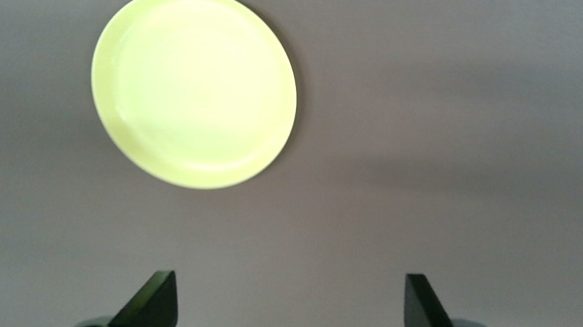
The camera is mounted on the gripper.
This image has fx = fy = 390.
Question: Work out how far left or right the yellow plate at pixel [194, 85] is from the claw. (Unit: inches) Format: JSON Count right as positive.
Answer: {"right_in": -4.2}

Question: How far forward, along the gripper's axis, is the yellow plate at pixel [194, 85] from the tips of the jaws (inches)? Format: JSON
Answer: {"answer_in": 8.4}

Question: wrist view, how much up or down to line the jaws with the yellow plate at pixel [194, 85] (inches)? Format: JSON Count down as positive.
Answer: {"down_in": -3.5}

